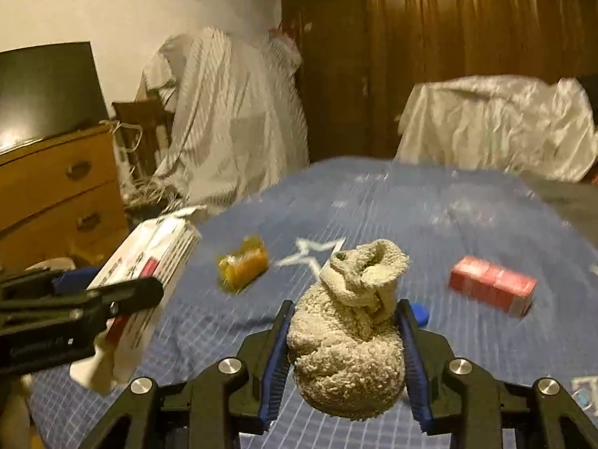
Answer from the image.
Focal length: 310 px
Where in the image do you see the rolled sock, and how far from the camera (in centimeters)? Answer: (351, 339), 9 cm
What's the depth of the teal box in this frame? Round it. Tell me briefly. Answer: I can't see the teal box here.
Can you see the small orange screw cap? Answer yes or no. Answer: no
